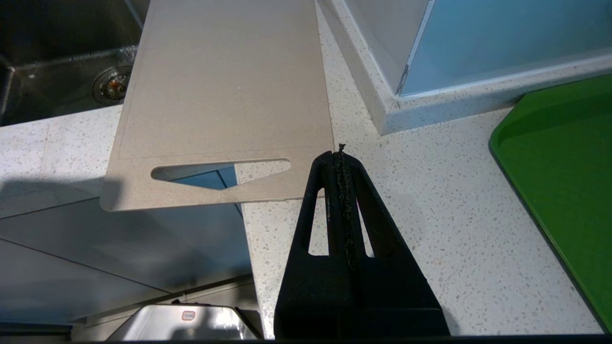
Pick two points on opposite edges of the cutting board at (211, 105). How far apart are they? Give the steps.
Actual size: about 25.4 cm
Edge pixels: (124, 105), (328, 105)
Apparent size = 328 - 124 = 204 px
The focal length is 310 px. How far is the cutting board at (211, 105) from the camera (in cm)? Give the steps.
Depth = focal length * actual size / apparent size = 310 * 25.4 / 204 = 38.6 cm
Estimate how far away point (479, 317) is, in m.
0.266
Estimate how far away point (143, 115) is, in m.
0.375
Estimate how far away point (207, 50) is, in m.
0.431
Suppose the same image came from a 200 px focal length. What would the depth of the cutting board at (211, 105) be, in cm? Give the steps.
Depth = focal length * actual size / apparent size = 200 * 25.4 / 204 = 24.9 cm
